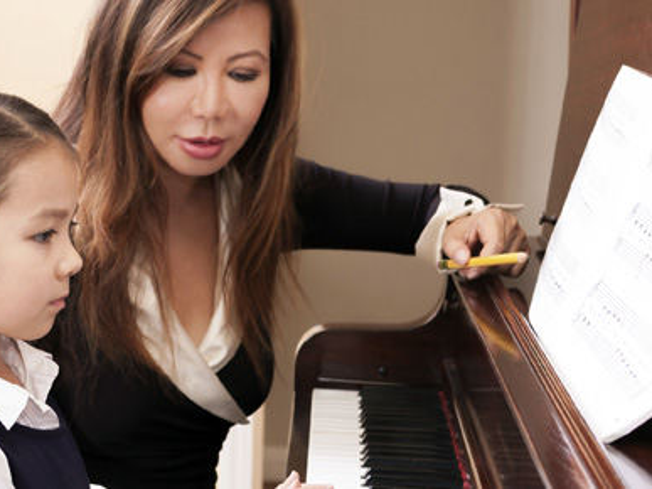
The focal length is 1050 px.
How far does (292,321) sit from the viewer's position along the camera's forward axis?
3076 mm

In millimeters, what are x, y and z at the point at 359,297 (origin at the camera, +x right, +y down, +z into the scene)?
(98, 156, 3099)

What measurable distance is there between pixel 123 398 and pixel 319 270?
1650 millimetres

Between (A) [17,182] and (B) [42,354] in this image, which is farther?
(B) [42,354]

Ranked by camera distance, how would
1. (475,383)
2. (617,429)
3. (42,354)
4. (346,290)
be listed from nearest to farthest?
(617,429) < (42,354) < (475,383) < (346,290)

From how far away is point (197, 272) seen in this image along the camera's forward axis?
157cm

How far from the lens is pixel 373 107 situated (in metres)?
2.93

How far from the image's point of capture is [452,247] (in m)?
1.57

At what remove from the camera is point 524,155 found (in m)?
2.92

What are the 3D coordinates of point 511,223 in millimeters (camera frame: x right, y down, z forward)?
(267, -30, 1534)

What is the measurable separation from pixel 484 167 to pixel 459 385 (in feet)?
4.83

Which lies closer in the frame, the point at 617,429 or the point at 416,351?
the point at 617,429

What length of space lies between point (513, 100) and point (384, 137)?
362 millimetres

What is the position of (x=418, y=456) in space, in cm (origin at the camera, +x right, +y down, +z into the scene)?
(12, 29, 143)

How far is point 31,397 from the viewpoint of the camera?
1.08 meters

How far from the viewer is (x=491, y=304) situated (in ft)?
4.59

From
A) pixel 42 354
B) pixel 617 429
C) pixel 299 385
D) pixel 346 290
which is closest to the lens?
pixel 617 429

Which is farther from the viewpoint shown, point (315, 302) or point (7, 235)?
point (315, 302)

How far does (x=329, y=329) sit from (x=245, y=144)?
0.35m

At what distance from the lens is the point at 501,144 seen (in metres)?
2.96

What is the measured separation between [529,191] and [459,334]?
4.45 ft

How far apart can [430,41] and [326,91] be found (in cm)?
31

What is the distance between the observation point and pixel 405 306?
3.11m
